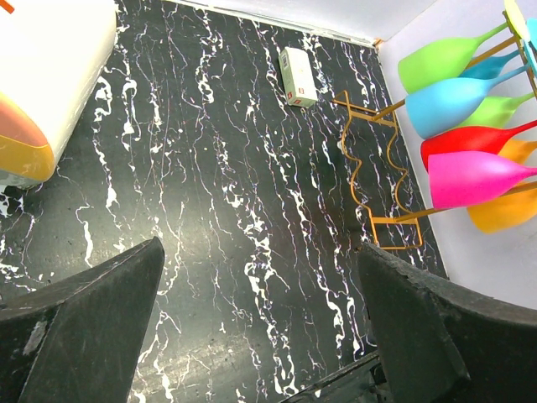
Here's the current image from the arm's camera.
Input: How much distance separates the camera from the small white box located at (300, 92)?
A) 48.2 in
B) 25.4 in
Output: B
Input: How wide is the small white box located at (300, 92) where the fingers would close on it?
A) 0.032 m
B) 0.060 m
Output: B
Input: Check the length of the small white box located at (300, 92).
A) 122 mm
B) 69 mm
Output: A
